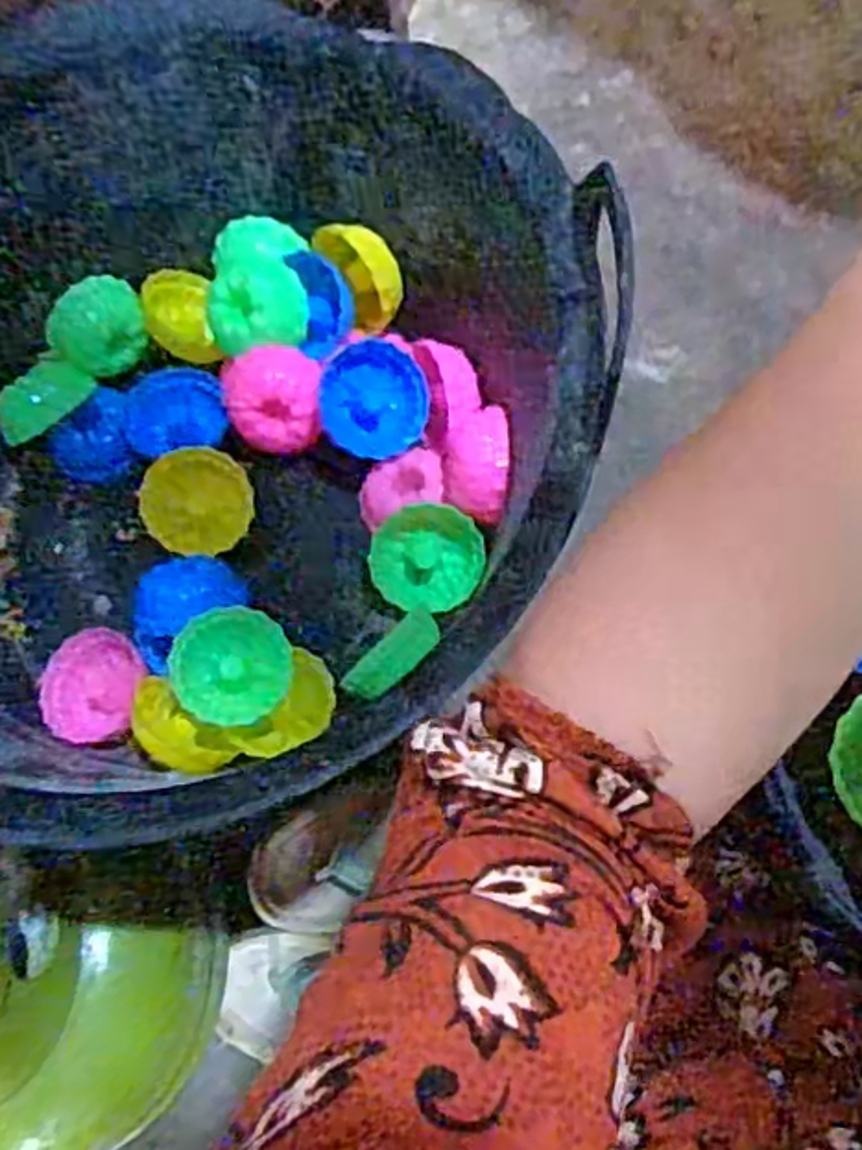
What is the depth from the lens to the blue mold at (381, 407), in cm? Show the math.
Opposite edges: (373, 337), (373, 463)
Actual size across the view ~ 7.1 cm
Apparent size = 463 - 337 = 126 px
Focal length ~ 1040 px
Distance = focal length * actual size / apparent size = 1040 * 7.1 / 126 = 58.6 cm
